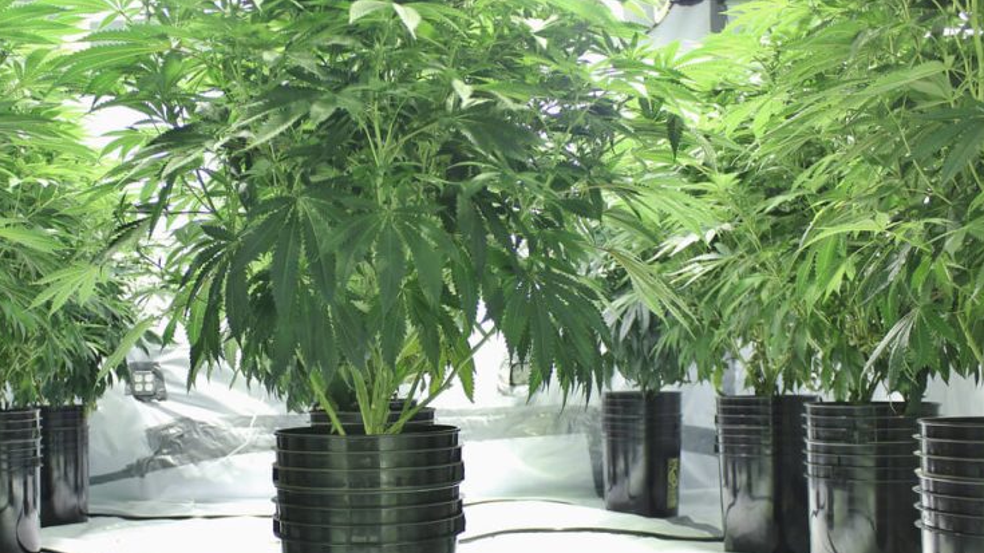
[request] If I'm looking through this camera, how far away is the ribbed bucket rim at (372,439)?
[reply] ~7.0 ft
